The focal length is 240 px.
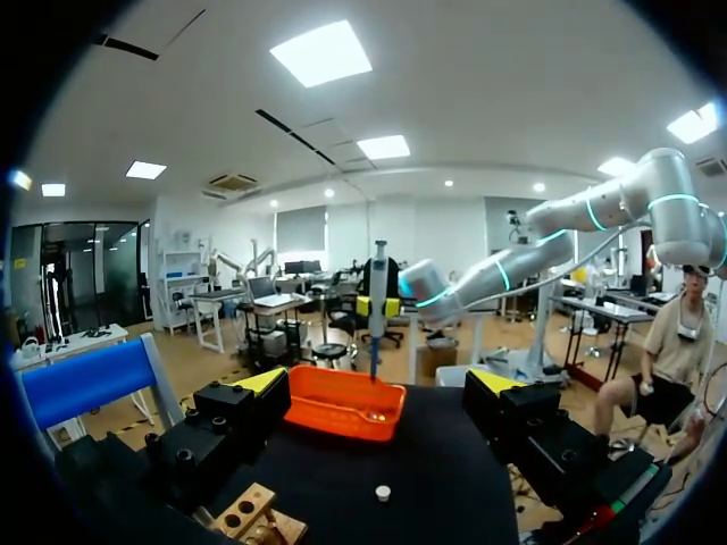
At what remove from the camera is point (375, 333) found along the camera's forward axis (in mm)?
378

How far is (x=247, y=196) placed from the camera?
13.714ft

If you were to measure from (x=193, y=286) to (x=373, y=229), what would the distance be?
4058mm

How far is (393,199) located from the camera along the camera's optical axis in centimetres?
520.4

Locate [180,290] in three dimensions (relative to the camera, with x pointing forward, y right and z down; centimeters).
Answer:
(337.3, -359.2, 11.8)

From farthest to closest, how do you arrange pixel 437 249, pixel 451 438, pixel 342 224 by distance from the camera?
pixel 342 224
pixel 437 249
pixel 451 438

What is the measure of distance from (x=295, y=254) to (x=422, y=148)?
421.7 centimetres

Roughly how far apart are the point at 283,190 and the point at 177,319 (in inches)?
122.54

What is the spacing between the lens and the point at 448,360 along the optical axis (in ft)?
7.031

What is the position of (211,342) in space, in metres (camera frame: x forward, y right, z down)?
(2.904, -2.417, 0.869)

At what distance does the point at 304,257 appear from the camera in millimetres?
5885

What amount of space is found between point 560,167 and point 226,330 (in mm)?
6118

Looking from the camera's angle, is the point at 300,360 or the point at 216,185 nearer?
the point at 300,360

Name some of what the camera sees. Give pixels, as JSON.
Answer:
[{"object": "rack", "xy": [252, 514]}, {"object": "bin", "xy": [342, 407]}, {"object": "stopper", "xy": [383, 494]}]

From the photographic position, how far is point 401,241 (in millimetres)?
5255

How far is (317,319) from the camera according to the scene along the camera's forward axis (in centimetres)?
439.2

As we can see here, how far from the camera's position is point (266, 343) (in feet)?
8.089

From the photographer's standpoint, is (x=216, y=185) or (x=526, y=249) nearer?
(x=526, y=249)
